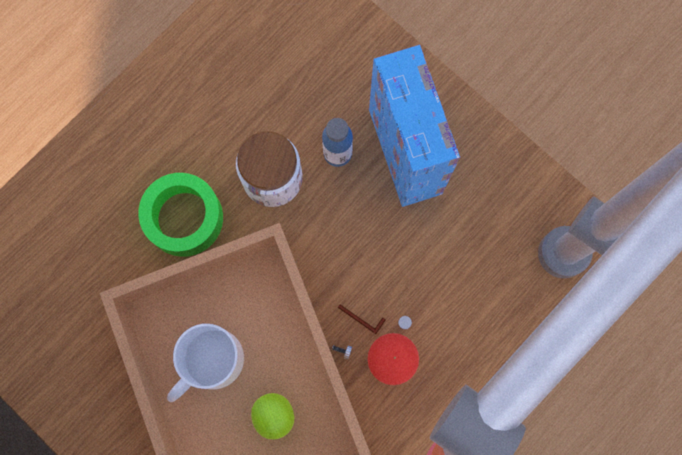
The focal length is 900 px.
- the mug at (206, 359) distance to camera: 126cm
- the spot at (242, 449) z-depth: 124cm
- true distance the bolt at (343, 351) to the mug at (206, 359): 19cm
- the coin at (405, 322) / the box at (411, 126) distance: 30cm
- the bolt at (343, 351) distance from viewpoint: 125cm
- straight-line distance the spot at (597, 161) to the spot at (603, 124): 10cm
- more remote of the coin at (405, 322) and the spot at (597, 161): the spot at (597, 161)
